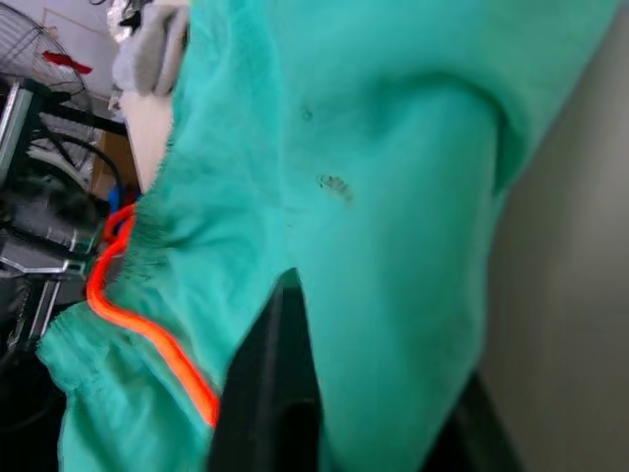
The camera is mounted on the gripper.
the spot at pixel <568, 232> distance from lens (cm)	8
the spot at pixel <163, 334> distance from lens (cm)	14
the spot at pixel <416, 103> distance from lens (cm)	6
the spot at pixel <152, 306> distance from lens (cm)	16
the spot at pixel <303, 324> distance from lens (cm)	7
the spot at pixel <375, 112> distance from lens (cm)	7
